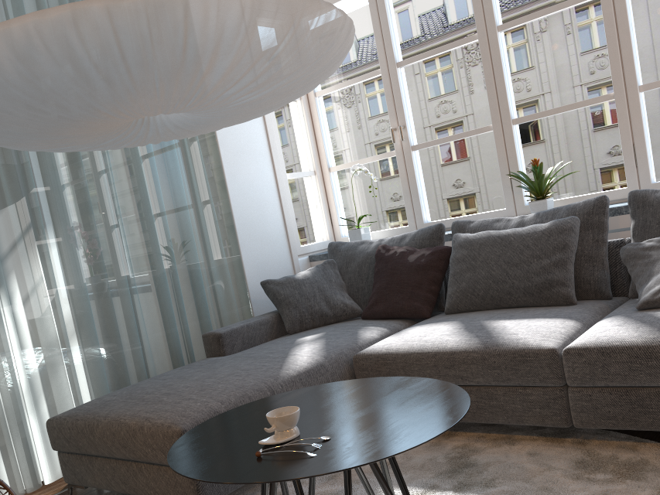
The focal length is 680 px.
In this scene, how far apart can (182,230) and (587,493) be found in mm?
2581

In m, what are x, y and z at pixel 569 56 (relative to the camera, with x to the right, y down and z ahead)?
(19.28, -15.27, 57.02)

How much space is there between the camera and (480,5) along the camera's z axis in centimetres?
408

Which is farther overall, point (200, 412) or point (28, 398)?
point (28, 398)

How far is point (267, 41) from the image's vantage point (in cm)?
195

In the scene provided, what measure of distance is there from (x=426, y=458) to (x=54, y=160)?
225 cm

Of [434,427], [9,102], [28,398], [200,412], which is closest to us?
[434,427]

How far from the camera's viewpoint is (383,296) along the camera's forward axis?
12.1 ft

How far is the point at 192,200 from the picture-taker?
400cm

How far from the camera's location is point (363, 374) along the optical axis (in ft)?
9.99

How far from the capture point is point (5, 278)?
10.1ft

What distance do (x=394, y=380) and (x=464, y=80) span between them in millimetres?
63293

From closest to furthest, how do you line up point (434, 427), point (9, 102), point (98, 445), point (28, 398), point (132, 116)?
point (434, 427) < point (9, 102) < point (132, 116) < point (98, 445) < point (28, 398)

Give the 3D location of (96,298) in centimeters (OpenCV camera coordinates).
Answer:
(-118, 26, 342)

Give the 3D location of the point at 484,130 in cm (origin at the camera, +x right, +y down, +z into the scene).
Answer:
(92, -69, 418)

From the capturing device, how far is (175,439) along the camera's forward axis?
7.70ft

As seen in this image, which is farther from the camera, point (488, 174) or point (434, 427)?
point (488, 174)

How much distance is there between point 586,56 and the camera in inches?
2214

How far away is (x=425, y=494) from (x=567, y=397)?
64 centimetres

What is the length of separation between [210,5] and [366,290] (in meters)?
2.39

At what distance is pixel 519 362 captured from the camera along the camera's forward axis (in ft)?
8.45

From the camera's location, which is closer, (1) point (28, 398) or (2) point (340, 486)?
(2) point (340, 486)

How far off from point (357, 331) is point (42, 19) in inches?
86.4
